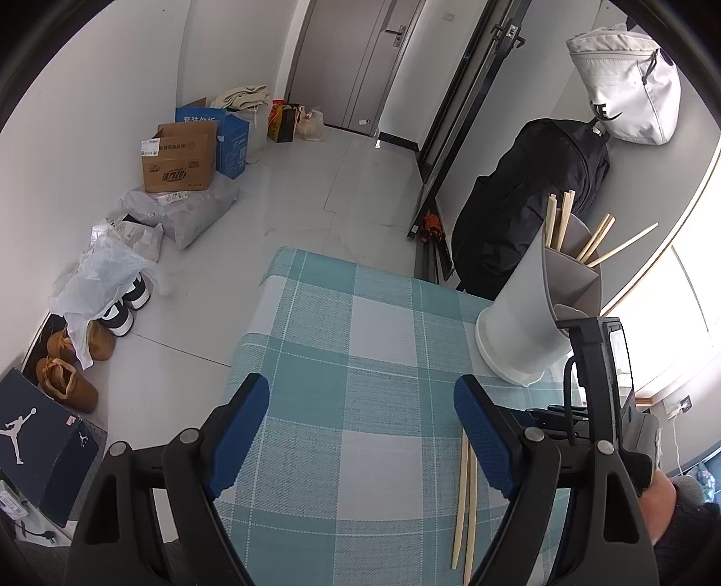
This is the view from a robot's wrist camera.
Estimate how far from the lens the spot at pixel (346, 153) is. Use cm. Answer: 164.7 centimeters
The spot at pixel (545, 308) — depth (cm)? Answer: 20.9 centimeters
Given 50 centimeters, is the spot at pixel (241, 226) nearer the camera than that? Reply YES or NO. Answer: NO
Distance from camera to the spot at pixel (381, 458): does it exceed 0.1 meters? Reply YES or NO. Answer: YES
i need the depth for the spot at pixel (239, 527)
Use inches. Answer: 5.2 inches
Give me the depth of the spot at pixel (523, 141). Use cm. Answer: 43.4 centimeters
